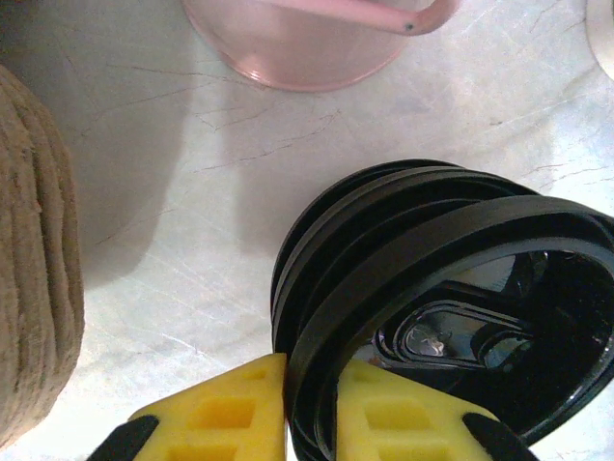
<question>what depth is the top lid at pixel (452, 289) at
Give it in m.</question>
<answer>Estimated at 0.098 metres.</answer>
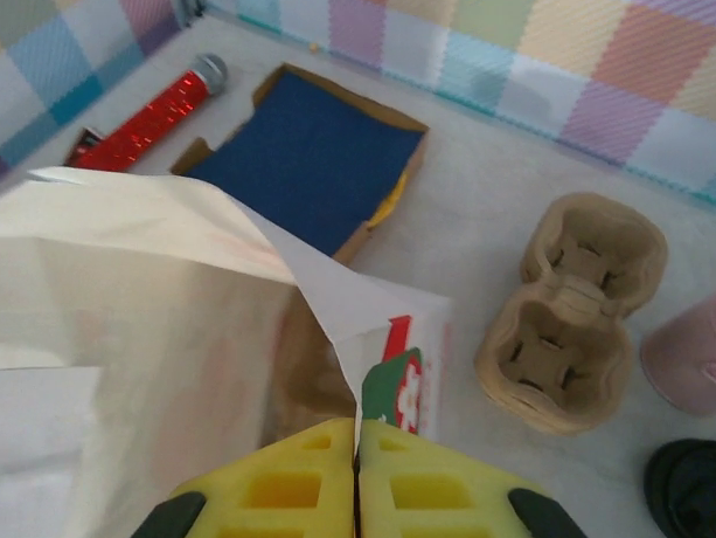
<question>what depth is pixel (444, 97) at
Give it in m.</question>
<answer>Estimated at 0.641 metres.</answer>
